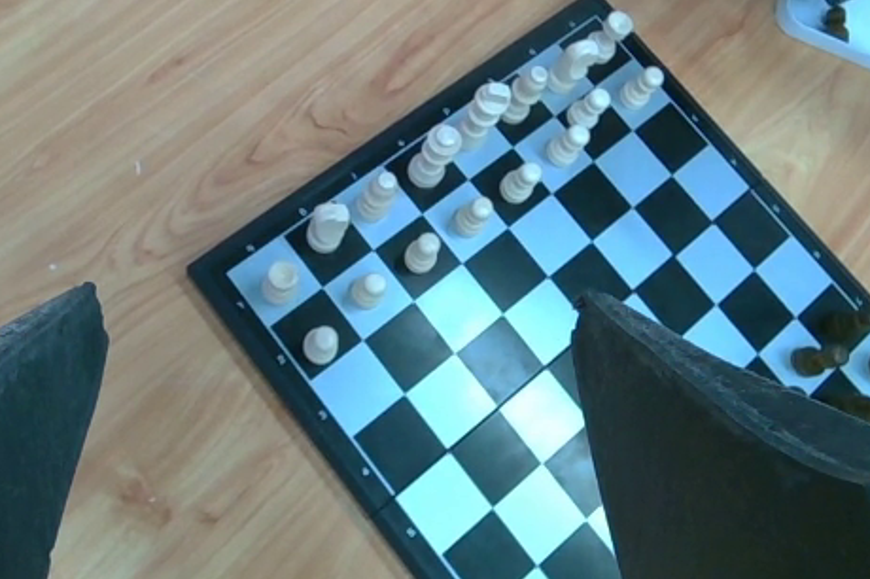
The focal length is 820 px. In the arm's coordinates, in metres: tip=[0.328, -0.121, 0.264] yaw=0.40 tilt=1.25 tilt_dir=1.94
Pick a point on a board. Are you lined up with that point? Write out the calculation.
Board: pixel (439, 413)
Going straight down, the gripper lands at: (286, 433)
Gap right in the image: about 0.070 m
Gap up in the image: about 0.009 m
Image right, in the arm's axes = (cos(yaw), sin(yaw)) = (cos(0.40), sin(0.40)) = (0.921, 0.389)
Image up, in the arm's axes = (-sin(yaw), cos(yaw)) = (-0.389, 0.921)
Move = gap right * image right + gap up * image up = 0.070 * (0.921, 0.389) + 0.009 * (-0.389, 0.921) = (0.061, 0.036) m
New position = tip + move = (0.328, -0.121) + (0.061, 0.036) = (0.389, -0.085) m
Length of the move = sqrt(0.061^2 + 0.036^2) = 0.071 m
Lined up (within 0.02 m)? 0.071 >= 0.02, so no
